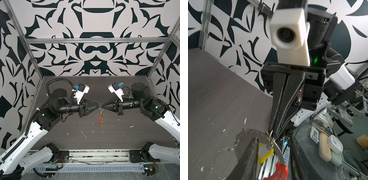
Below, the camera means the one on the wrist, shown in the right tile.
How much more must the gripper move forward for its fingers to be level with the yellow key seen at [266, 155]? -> approx. 0.013 m
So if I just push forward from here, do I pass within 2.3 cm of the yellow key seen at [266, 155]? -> no
